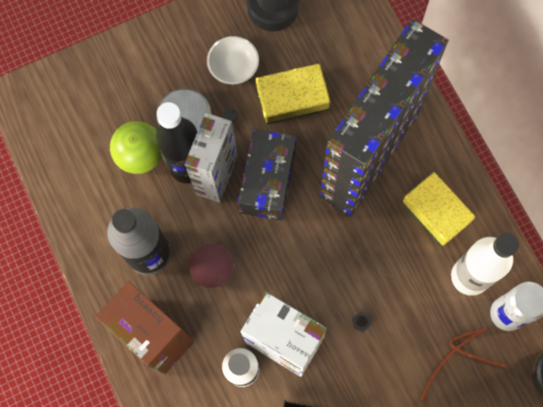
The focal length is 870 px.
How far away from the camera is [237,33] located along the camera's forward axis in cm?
143.9

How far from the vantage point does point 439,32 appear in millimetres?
2024

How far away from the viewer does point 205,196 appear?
1.359 m

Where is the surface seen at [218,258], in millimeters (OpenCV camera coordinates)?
(-77, 81, 1277)

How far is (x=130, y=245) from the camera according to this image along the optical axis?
117.6cm

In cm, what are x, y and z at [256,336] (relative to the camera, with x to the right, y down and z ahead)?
(-2.0, 17.5, 115.1)

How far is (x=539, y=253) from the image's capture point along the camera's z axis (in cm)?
199.1

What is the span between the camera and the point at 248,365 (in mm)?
1196

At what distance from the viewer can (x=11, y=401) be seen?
1929mm

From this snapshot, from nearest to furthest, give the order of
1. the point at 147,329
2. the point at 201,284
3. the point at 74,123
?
1. the point at 147,329
2. the point at 201,284
3. the point at 74,123

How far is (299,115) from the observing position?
4.558ft

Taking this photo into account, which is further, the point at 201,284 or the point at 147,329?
the point at 201,284

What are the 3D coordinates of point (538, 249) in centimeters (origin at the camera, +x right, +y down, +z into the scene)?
(61.7, 10.7, 199.3)

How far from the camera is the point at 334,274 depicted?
4.370ft

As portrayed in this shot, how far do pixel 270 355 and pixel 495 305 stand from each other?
0.341 m

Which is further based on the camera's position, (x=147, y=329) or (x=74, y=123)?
(x=74, y=123)

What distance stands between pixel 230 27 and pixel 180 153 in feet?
1.011

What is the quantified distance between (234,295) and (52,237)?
11.72 inches

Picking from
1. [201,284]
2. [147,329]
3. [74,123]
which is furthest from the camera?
[74,123]

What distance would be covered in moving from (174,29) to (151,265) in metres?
0.412

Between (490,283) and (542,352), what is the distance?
155 millimetres

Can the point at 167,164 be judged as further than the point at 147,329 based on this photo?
Yes

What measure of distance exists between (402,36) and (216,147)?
0.298 m
